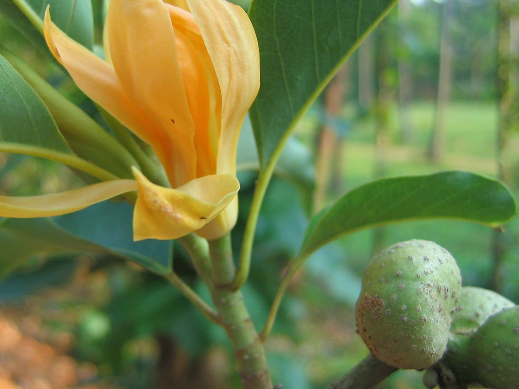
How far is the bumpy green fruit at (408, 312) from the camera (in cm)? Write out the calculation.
Edges: (413, 239), (413, 369)
Physical size ≈ 2.0 cm
Size in the image = 369 - 239 = 130 px
Focal length ≈ 590 px
Depth = focal length * physical size / size in the image = 590 * 2.0 / 130 = 9.1 cm
